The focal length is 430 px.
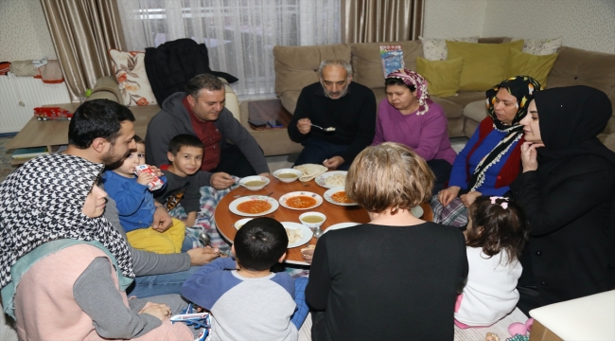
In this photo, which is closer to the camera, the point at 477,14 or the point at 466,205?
the point at 466,205

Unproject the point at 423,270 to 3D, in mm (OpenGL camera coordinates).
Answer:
(358, -308, -1321)

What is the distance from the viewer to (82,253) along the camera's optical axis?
56.0 inches

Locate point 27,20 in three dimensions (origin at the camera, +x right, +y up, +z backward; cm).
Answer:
(-313, 168, -480)

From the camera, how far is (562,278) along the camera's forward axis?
2.11m

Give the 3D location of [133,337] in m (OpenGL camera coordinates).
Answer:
(-0.66, -0.63, -1.62)

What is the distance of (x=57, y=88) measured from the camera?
16.8ft

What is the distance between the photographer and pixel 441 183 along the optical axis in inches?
124

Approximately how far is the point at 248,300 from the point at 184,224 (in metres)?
1.23

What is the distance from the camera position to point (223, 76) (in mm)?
4668

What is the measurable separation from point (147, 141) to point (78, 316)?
1786 mm

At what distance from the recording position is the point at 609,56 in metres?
4.10

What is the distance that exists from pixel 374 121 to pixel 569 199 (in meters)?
1.71

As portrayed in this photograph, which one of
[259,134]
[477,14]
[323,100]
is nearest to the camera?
[323,100]

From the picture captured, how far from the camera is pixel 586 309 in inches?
60.1

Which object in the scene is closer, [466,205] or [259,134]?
[466,205]

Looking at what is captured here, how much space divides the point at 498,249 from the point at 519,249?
15 cm

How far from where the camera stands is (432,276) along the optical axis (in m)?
1.33

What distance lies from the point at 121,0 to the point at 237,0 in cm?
130

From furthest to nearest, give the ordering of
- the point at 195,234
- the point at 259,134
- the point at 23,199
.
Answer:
the point at 259,134 > the point at 195,234 > the point at 23,199

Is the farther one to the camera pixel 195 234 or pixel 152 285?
pixel 195 234

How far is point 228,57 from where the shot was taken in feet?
17.7

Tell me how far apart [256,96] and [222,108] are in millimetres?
2634
